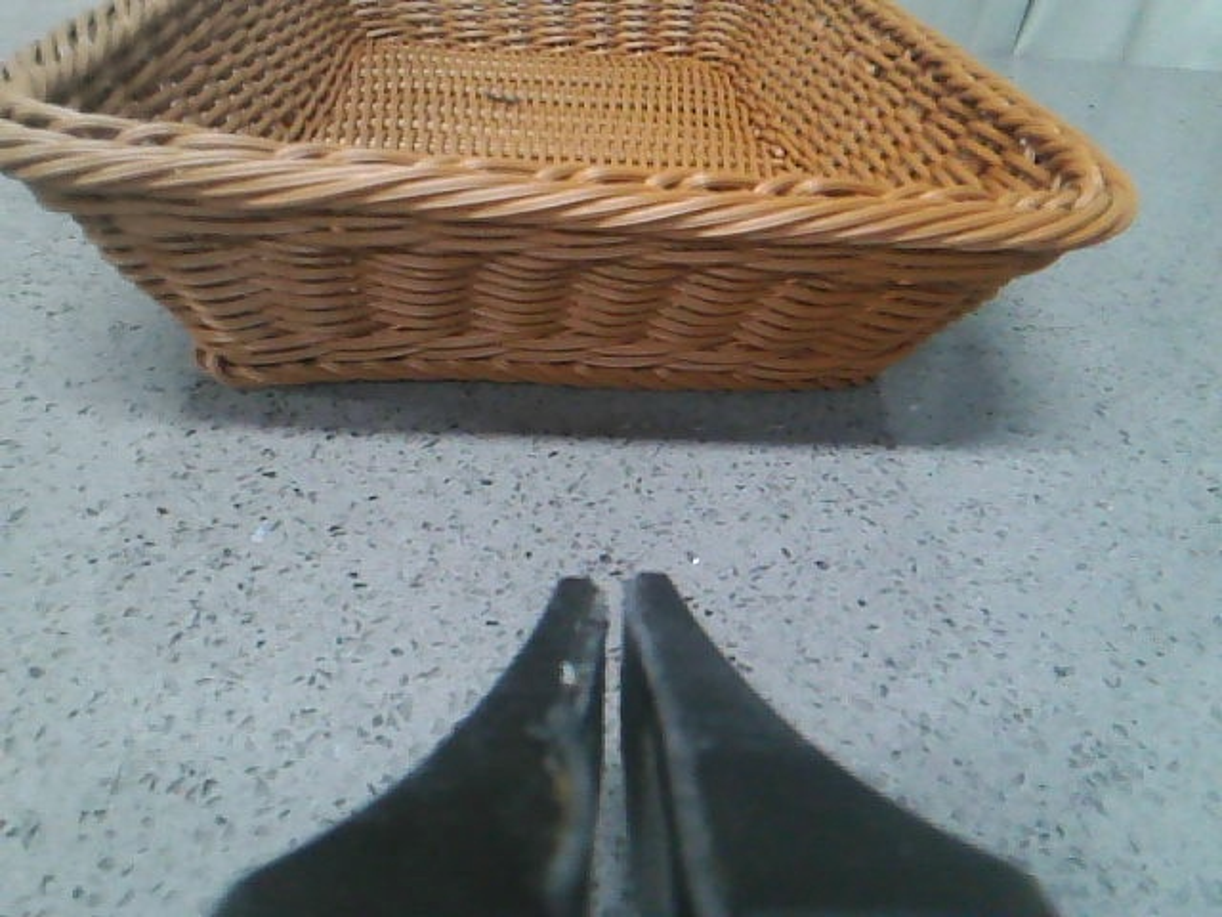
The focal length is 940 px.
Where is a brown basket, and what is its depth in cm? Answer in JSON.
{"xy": [583, 191], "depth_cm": 17.2}
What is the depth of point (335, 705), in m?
0.156
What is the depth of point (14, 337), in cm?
23.5
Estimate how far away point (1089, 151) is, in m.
0.216
